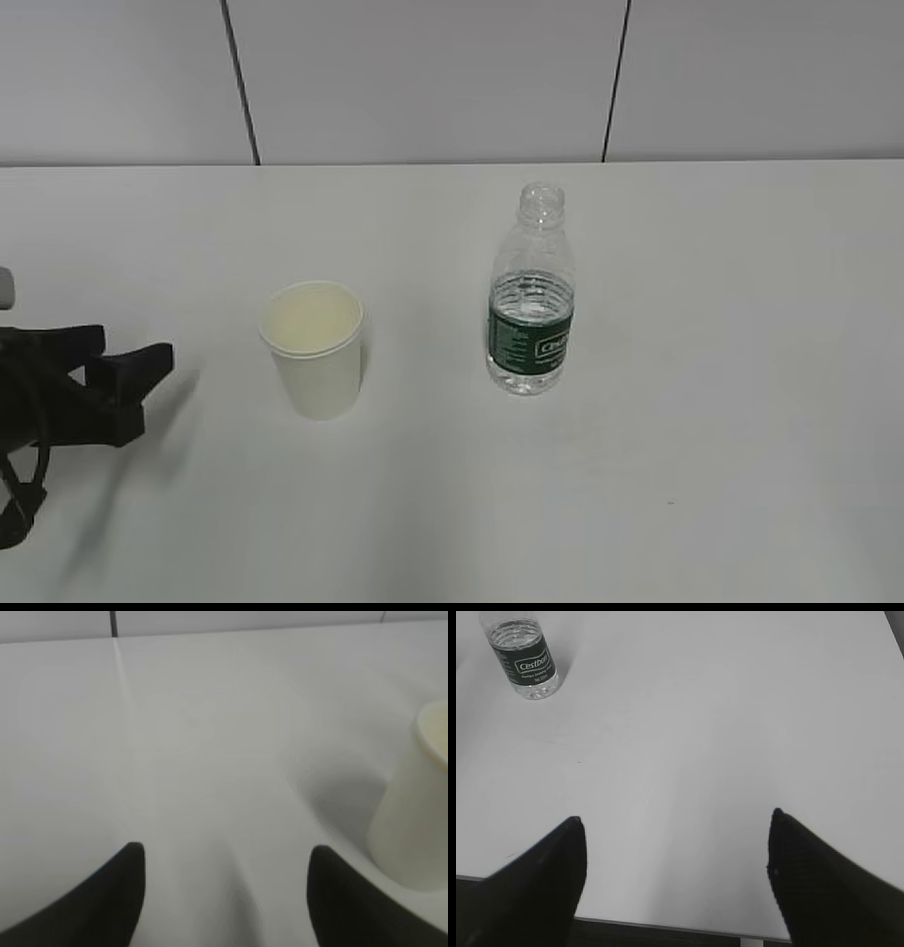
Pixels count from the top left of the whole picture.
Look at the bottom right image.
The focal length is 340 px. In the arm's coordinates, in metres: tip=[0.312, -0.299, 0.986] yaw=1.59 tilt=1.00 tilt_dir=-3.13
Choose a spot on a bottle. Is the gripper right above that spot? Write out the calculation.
Bottle: pixel (522, 653)
Where the gripper would land: (672, 930)
Error right in the picture: about -0.170 m
Error up in the picture: about 0.283 m
Picture right, in the arm's axes = (cos(yaw), sin(yaw)) = (cos(1.59), sin(1.59)) = (-0.019, 1.000)
Picture up, in the arm's axes = (-sin(yaw), cos(yaw)) = (-1.000, -0.019)
Move = error right * picture right + error up * picture up = -0.170 * (-0.019, 1.000) + 0.283 * (-1.000, -0.019) = (-0.280, -0.175) m
Target = tip + move = (0.312, -0.299) + (-0.280, -0.175) = (0.032, -0.474) m
Length of the move = sqrt((-0.280)^2 + (-0.175)^2) = 0.330 m
Lined up (within 0.02 m)? 0.330 >= 0.02, so no
